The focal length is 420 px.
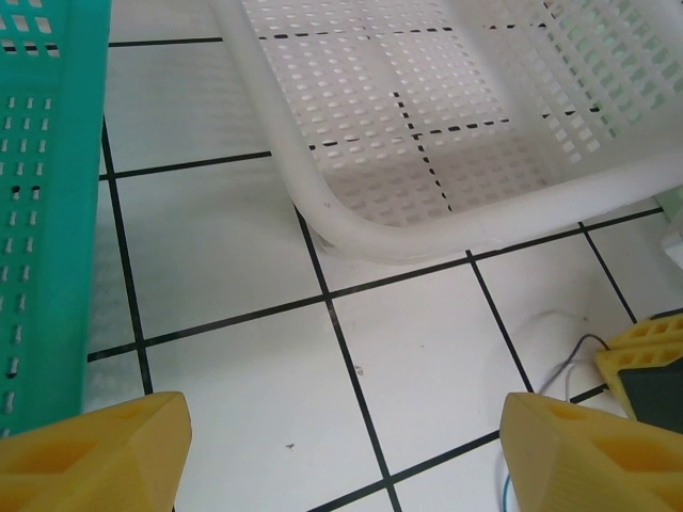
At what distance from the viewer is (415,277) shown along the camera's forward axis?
258 millimetres

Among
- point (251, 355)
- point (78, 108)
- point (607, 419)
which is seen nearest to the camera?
point (607, 419)

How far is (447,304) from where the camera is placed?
25.5 cm

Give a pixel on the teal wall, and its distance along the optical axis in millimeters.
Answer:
[48, 213], 120 millimeters

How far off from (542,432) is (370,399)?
0.154 m

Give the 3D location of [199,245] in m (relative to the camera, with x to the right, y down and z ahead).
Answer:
(-0.078, -0.007, 0.235)

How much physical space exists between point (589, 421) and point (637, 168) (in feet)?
0.517

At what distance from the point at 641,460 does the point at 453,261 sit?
0.200 m

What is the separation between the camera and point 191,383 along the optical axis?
0.207m

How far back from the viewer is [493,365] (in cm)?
24.7

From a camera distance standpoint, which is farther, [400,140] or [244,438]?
[400,140]

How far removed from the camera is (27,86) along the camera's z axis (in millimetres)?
243

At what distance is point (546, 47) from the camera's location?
31.5cm

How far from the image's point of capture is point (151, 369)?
205mm

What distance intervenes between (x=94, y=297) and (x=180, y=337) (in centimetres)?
4.8

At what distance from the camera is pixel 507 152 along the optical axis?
1.015 feet

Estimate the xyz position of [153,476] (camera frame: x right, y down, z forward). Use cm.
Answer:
(-3.5, 4.1, 7.9)

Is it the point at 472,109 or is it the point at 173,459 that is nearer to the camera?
the point at 173,459
